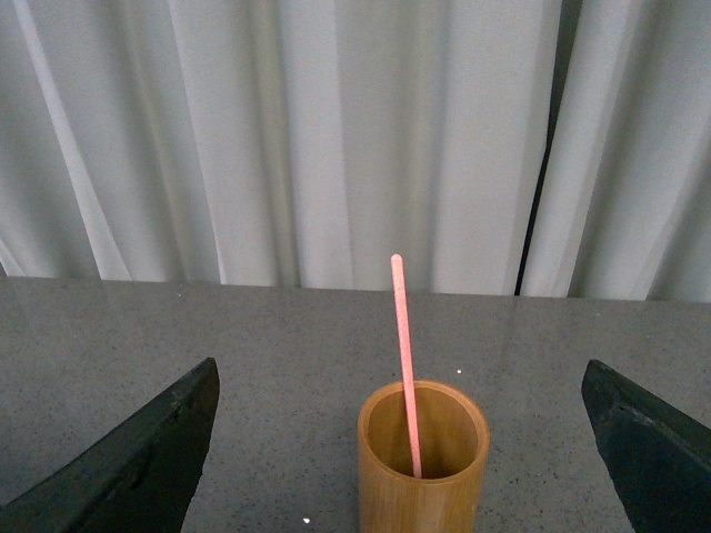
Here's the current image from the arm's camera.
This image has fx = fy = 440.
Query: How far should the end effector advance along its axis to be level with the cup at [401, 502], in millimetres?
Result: 78
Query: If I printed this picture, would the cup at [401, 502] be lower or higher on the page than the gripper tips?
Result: lower
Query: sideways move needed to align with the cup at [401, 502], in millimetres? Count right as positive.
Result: 18
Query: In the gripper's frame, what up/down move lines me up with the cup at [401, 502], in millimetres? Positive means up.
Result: -174
